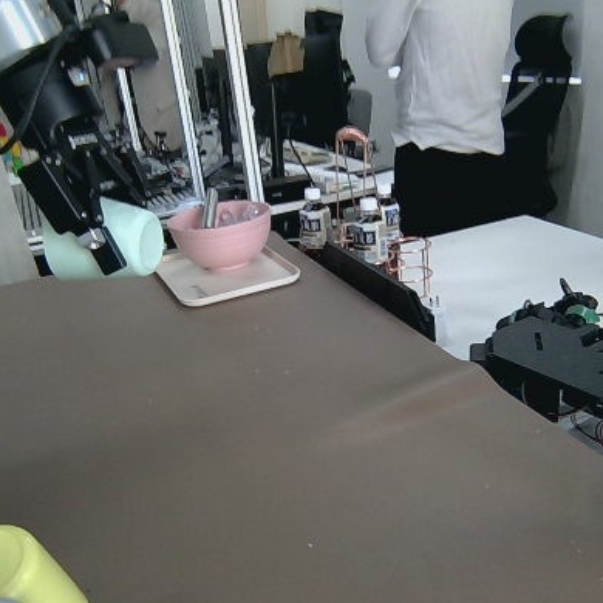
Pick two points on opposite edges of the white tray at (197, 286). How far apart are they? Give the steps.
Actual size ≈ 26.4 cm
Opposite edges: (161, 279), (299, 274)
Apparent size = √((299 - 161)² + (279 - 274)²) = 138 px
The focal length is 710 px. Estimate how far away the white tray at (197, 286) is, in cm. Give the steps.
Distance = focal length · actual size / apparent size = 710 · 26.4 / 138 = 135.8 cm
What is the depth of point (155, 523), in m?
0.675
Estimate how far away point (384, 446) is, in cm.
75.4
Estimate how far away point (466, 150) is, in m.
2.171
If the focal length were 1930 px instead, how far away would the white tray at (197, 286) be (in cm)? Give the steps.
Distance = focal length · actual size / apparent size = 1930 · 26.4 / 138 = 369.2 cm
